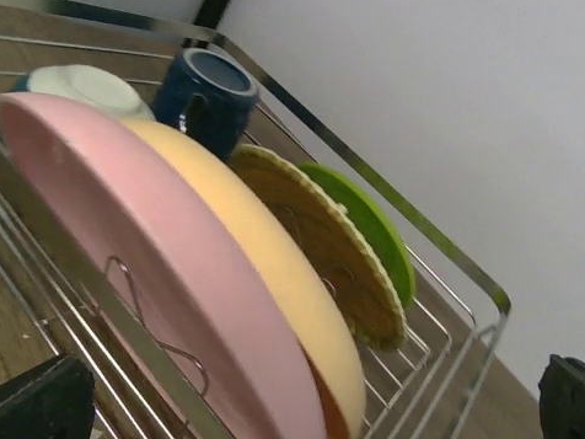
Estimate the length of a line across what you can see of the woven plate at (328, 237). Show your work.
Physical size ≈ 14.9 cm
Edges: (257, 146), (400, 343)
Size in the image = √((400 - 257)² + (343 - 146)²) = 243 px
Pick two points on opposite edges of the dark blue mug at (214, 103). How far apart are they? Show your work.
Physical size ≈ 8.0 cm
Edges: (166, 76), (247, 121)
Size in the image = √((247 - 166)² + (121 - 76)²) = 93 px
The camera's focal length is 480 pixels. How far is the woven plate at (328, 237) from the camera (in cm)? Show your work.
Distance = focal length × physical size / size in the image = 480 × 14.9 / 243 = 29.4 cm
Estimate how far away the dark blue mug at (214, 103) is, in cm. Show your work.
Distance = focal length × physical size / size in the image = 480 × 8.0 / 93 = 41.3 cm
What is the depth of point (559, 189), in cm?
50.5
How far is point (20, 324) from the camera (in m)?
0.279
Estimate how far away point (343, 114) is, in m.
0.665
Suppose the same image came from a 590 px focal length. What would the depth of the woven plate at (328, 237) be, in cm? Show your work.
Distance = focal length × physical size / size in the image = 590 × 14.9 / 243 = 36.2 cm
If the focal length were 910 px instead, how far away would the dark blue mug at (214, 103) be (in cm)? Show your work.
Distance = focal length × physical size / size in the image = 910 × 8.0 / 93 = 78.3 cm
